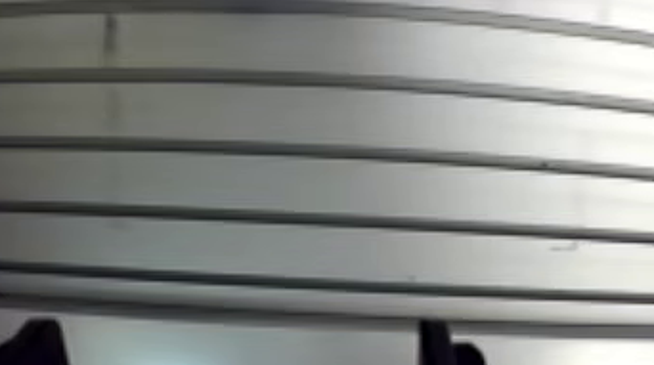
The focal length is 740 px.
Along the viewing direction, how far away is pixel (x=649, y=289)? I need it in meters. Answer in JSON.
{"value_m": 0.532}
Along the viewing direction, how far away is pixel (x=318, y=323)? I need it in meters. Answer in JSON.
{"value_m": 0.541}
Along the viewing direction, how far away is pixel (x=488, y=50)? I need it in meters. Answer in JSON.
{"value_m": 0.492}
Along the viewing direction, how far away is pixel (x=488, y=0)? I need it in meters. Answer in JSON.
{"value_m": 0.484}
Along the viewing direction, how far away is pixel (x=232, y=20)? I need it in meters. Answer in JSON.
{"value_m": 0.493}
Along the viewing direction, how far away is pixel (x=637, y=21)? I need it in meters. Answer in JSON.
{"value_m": 0.482}
